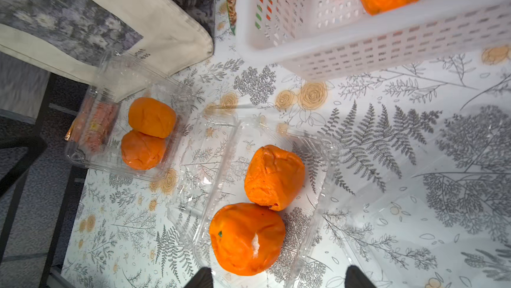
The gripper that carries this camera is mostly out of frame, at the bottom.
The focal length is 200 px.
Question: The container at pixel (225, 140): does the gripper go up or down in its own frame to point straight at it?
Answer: down

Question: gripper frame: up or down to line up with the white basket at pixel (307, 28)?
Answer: up

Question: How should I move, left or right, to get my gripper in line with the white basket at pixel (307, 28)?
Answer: right

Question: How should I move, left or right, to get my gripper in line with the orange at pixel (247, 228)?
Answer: left

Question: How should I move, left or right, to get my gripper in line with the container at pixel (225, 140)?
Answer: left

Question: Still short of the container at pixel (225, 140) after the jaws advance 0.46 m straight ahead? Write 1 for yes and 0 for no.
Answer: 0

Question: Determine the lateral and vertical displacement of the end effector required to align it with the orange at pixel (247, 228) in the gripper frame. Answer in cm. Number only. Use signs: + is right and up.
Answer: -3, -5

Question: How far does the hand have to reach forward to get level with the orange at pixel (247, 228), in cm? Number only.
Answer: 9

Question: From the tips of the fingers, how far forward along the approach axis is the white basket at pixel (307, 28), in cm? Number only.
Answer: 26

